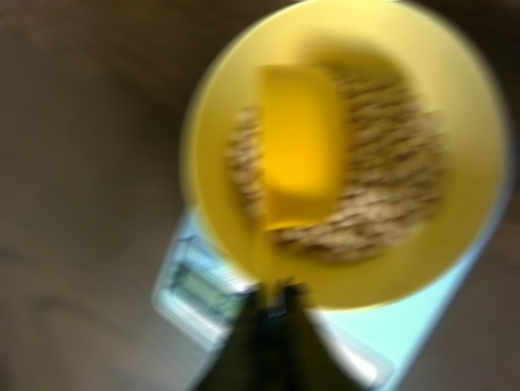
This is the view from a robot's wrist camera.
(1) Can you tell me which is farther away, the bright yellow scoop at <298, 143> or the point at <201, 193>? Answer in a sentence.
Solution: The point at <201, 193> is the more distant one.
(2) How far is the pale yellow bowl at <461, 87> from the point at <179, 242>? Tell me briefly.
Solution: Around 7.1 in.
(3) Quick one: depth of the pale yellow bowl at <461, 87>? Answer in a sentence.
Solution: Its depth is about 4.8 in.
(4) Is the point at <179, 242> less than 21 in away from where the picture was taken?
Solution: yes
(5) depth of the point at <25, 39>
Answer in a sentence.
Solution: It's roughly 12.5 in from the lens.
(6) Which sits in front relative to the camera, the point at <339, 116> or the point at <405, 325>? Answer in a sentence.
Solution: The point at <339, 116> is closest.
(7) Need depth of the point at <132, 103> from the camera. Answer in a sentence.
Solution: I'd estimate 10.7 in.
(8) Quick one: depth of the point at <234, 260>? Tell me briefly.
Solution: About 5.8 in from the camera.
